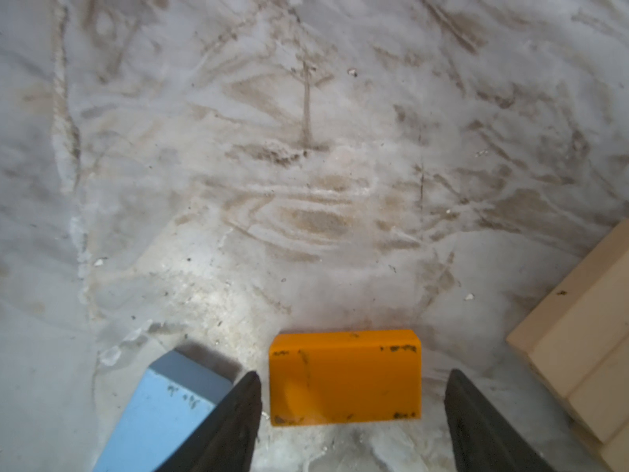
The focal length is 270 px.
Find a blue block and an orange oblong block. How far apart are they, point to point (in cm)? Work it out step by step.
Blue block: at (180, 390), depth ~ 9.7 cm
Orange oblong block: at (343, 377), depth ~ 10.0 cm
Offset in the image plane ~ 5.9 cm
Depth offset = 10.0 - 9.7 = 0.3 cm
Distance = sqrt(offset in the image plane**2 + depth offset**2) = sqrt(5.9**2 + 0.3**2) = 5.9 cm
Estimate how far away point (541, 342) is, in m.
0.104
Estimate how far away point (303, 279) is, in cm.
11.3
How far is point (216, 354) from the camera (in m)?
0.112
